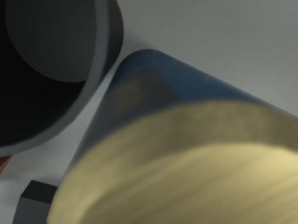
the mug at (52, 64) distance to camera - 141 mm
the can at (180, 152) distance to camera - 23 mm
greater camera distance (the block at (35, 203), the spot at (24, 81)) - The block at (35, 203)
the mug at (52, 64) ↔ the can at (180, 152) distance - 145 mm
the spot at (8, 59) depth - 122 mm
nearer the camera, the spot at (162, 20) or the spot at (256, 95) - The spot at (162, 20)
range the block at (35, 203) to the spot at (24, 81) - 109 mm
